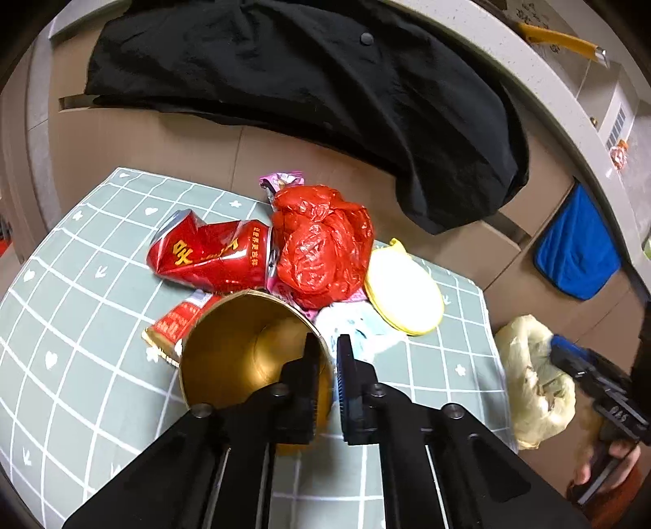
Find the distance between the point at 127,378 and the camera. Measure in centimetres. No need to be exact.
12 cm.
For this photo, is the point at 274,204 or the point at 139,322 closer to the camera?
That would be the point at 139,322.
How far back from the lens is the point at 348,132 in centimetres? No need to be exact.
It's roughly 22 cm from the lens.
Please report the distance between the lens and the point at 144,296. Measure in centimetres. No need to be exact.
Roughly 17 cm from the viewpoint.
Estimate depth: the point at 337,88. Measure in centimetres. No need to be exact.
Around 19 cm.
